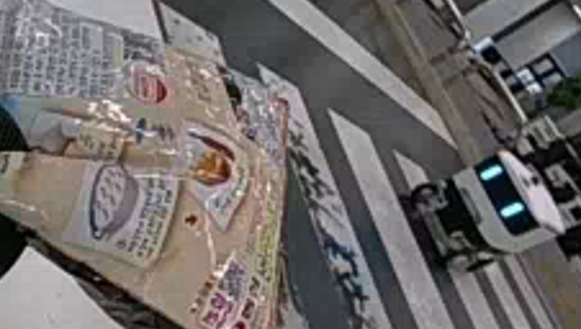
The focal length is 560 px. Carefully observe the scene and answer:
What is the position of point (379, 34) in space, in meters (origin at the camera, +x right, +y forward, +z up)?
(0.965, 6.612, 1.466)

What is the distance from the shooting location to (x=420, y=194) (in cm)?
406.6

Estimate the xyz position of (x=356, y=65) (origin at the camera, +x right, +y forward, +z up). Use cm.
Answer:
(52.6, 488.9, 83.2)

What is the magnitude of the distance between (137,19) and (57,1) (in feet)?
0.41

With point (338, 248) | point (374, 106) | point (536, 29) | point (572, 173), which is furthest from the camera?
point (536, 29)

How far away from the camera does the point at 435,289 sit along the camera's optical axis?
348.4 cm

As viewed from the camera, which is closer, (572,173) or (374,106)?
(374,106)

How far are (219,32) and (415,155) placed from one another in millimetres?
2501

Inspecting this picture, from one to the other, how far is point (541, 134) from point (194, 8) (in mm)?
7311

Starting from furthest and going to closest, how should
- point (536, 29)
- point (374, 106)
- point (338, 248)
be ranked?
point (536, 29), point (374, 106), point (338, 248)

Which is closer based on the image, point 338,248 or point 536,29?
point 338,248

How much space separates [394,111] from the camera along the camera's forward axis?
5165mm

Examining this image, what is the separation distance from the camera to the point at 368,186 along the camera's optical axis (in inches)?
137.47

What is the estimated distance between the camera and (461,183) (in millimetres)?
3893

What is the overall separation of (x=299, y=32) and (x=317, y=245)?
204.2 cm

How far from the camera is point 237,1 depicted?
337.6 centimetres

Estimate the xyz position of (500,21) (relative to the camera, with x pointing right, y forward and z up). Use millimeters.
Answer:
(5092, 14939, 3530)

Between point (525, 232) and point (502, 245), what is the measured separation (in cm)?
16.1

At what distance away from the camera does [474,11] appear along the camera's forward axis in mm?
14990

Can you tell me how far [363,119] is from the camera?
13.811ft

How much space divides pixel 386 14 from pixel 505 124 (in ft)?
13.08

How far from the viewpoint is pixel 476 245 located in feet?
12.56
